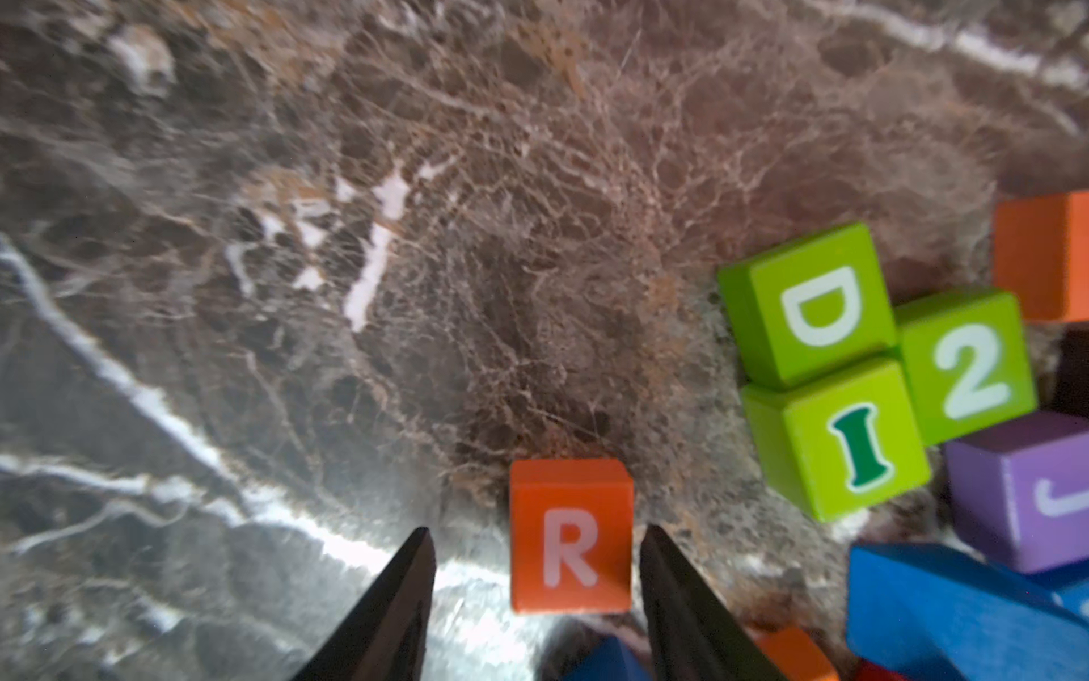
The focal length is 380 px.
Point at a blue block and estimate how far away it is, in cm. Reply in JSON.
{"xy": [943, 620], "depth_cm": 9.6}
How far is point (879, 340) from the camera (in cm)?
8.9
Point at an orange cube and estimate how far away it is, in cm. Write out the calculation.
Pixel: (572, 497)
Edges: (511, 536), (632, 535)
Size in the image = sqrt((632 - 511)^2 + (536 - 535)^2) = 121 px
Real size: about 2.8 cm
Depth = focal length * real size / size in the image = 380 * 2.8 / 121 = 8.8 cm
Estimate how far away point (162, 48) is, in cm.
9.4
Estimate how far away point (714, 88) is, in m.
0.100
